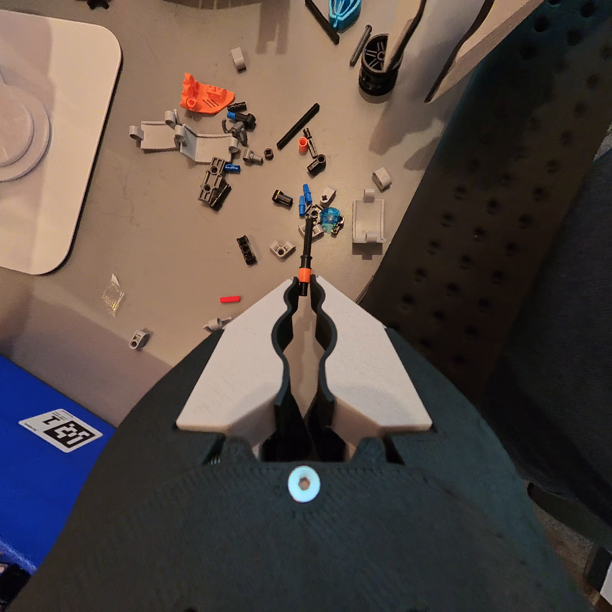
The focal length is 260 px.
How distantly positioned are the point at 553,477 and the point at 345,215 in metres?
0.257

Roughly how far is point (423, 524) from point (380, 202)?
0.659 feet

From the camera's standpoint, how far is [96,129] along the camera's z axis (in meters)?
0.223

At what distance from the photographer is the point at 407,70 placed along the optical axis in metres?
0.208

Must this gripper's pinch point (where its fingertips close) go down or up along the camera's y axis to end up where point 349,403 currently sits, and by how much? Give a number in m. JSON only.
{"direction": "down", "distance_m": 0.041}

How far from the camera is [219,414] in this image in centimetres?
6.6

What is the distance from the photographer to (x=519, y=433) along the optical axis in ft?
0.658

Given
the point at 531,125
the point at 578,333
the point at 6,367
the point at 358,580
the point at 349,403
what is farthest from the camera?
the point at 6,367

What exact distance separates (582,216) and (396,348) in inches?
7.62

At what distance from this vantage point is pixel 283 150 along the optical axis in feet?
0.699

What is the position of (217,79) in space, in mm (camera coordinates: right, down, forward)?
(-76, -195, 220)

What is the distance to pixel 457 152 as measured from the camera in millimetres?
183

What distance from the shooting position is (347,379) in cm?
7.5

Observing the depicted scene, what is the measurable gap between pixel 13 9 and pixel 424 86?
14.98 inches

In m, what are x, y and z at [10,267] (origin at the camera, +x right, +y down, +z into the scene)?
(-0.257, -0.034, 0.223)

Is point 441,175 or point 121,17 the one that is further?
point 121,17

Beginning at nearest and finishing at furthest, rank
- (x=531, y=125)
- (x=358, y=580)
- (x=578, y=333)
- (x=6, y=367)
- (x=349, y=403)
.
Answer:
(x=358, y=580), (x=349, y=403), (x=578, y=333), (x=531, y=125), (x=6, y=367)

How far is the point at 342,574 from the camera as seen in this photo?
3.9cm

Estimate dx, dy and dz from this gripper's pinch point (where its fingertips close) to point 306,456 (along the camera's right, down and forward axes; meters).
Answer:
(0.000, 0.123, 0.033)

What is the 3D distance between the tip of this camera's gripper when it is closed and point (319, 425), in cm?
10.6

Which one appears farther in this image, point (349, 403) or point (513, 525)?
point (349, 403)

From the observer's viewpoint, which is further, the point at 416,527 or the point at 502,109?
the point at 502,109

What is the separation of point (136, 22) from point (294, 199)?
21.8cm

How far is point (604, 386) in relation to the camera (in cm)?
14.5

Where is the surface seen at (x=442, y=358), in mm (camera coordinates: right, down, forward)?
(94, 36, 176)

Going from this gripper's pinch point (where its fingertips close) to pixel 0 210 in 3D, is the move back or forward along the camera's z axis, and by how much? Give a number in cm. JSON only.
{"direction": "forward", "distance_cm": 7.4}

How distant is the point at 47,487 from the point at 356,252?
0.776 ft
